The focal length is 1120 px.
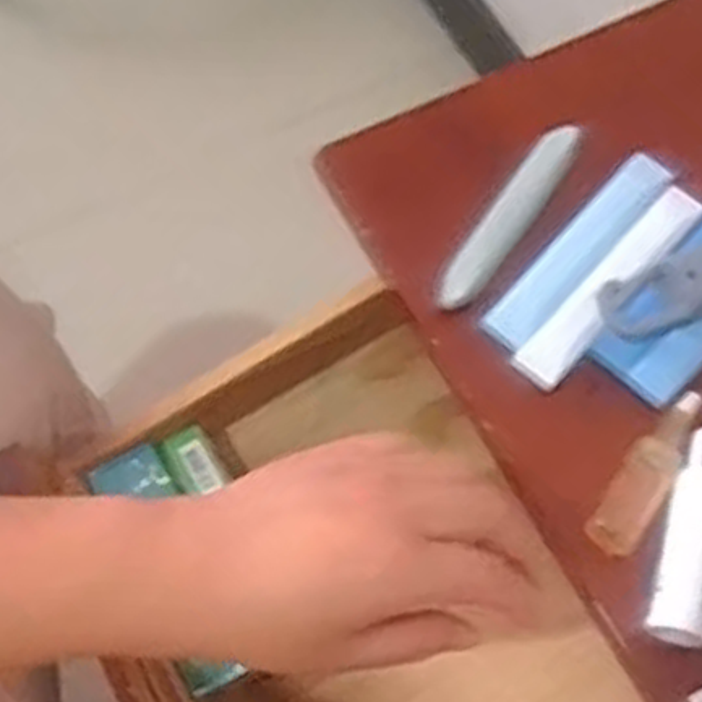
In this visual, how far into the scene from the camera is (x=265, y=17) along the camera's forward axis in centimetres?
134.7

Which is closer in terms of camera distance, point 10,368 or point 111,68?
point 10,368

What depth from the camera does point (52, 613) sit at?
0.384m

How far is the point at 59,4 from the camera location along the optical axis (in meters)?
1.310

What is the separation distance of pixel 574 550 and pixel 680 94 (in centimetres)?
25.7

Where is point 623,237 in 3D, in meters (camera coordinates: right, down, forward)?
(0.131, -0.054, 0.549)

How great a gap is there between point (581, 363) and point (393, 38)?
911 millimetres

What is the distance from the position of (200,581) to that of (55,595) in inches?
1.98

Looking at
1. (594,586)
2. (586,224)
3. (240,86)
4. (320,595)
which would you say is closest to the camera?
(320,595)

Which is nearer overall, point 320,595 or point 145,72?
point 320,595

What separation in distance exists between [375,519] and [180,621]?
7.9 centimetres

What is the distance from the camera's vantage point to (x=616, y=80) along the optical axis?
1.984 feet

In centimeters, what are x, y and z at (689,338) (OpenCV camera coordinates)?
(15.4, -0.6, 52.2)

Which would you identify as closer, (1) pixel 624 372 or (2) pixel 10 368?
(1) pixel 624 372

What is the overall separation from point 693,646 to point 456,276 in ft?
0.634

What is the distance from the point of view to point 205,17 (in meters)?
1.362

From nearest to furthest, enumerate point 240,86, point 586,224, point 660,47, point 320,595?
1. point 320,595
2. point 586,224
3. point 660,47
4. point 240,86

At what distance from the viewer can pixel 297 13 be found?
53.14 inches

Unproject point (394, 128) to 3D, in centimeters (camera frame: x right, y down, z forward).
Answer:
(2.2, -11.4, 58.1)

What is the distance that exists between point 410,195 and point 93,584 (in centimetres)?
27.1

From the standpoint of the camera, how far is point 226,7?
4.491 feet

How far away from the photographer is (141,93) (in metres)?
1.361

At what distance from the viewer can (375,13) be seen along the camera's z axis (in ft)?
4.434
